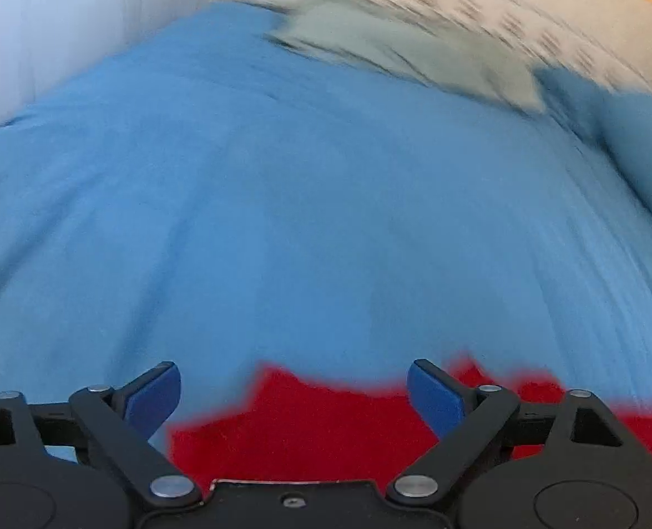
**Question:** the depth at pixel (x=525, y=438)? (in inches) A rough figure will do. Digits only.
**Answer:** 3

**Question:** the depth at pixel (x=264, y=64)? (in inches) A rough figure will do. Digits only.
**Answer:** 28

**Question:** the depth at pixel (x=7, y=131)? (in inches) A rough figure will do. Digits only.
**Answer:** 15

